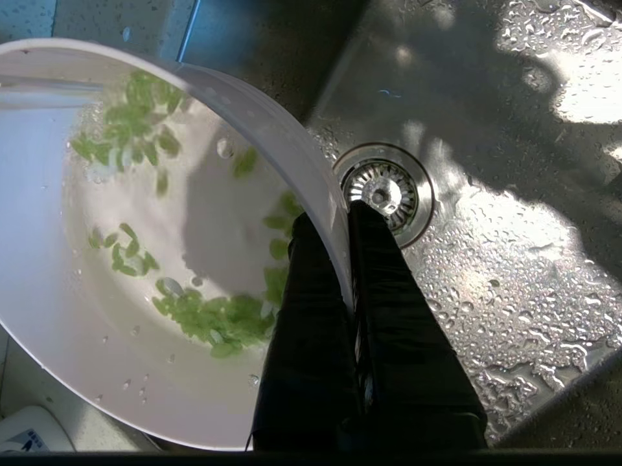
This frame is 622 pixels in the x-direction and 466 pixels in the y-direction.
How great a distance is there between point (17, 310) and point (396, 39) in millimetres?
353

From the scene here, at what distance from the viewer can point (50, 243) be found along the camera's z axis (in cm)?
15.7

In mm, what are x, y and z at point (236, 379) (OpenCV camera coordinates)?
(-28, 55, 156)

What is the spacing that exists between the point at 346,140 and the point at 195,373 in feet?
1.039

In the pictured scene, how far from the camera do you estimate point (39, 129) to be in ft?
0.469

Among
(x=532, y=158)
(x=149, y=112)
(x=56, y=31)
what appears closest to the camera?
(x=149, y=112)

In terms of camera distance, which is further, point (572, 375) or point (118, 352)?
point (572, 375)

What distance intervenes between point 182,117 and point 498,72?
30.3 centimetres

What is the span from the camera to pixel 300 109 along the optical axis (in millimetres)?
425

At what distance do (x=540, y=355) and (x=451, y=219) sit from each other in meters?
0.160

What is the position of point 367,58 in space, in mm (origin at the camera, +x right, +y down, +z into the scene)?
(53, -163, 391)

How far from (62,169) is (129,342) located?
70mm

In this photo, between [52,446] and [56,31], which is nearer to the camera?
[56,31]

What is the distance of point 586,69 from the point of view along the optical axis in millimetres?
320

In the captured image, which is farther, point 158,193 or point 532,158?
point 532,158

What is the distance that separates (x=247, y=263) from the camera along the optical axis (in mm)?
156

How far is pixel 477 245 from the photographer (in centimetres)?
40.7

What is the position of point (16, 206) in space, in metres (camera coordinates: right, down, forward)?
(-0.105, -0.010, 0.148)

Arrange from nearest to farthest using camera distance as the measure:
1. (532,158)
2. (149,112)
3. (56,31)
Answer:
1. (149,112)
2. (56,31)
3. (532,158)

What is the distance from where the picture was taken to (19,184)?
5.77 inches

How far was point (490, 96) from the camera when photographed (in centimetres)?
35.9

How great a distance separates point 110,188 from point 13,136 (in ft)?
0.111

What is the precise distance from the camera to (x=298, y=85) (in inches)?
15.79
